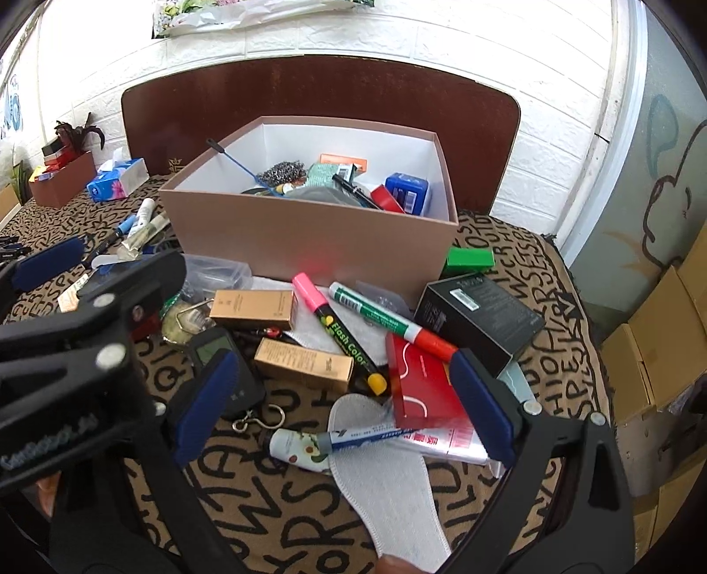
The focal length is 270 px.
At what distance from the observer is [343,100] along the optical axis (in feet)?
1.176

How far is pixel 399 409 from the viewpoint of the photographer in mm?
168

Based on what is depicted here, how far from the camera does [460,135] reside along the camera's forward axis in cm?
35.5

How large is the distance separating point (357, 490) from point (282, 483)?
5.4cm

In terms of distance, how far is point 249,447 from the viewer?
170 millimetres

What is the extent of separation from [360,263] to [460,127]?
29.6 cm

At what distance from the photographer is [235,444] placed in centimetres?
17.0

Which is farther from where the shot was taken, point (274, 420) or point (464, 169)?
point (464, 169)

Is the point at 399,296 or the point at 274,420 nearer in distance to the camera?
the point at 274,420

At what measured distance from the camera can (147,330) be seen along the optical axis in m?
0.226

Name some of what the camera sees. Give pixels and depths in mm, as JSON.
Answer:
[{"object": "green-and-red marker", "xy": [389, 325], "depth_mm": 223}, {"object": "small tube", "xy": [299, 450], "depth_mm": 165}, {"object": "pink marker", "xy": [313, 297], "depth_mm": 243}, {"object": "white insole", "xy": [389, 477], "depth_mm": 154}, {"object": "black box", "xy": [478, 317], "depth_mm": 195}, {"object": "red packet", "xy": [424, 388], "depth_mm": 179}]

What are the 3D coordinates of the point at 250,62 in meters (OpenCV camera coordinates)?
(-0.155, -0.357, 0.323)

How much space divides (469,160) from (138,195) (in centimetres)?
63.3

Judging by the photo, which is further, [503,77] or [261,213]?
[503,77]

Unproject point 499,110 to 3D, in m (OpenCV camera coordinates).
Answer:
(0.235, -0.255, 0.304)

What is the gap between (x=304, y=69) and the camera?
328 millimetres

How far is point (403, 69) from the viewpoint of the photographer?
0.308 metres

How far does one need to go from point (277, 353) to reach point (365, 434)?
93mm
